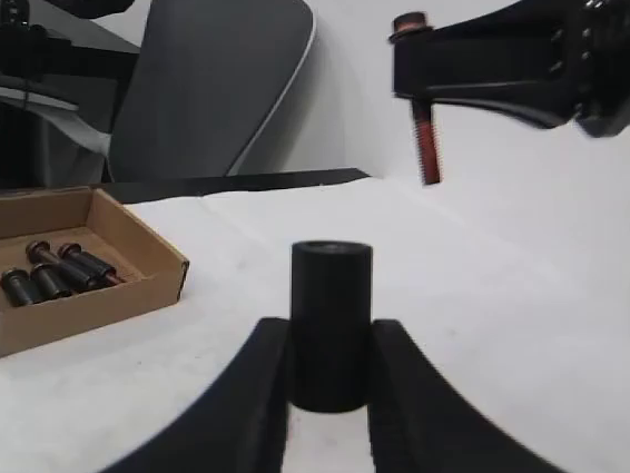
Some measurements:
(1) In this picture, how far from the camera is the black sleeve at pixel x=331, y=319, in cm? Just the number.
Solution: 11.0
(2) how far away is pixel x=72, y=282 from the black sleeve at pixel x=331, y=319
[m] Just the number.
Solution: 0.390
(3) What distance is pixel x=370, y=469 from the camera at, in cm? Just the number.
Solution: 37.2
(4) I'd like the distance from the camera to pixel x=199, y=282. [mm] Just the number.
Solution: 518
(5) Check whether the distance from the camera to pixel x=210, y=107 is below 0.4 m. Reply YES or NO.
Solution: NO
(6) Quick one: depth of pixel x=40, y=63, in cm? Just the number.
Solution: 123.0
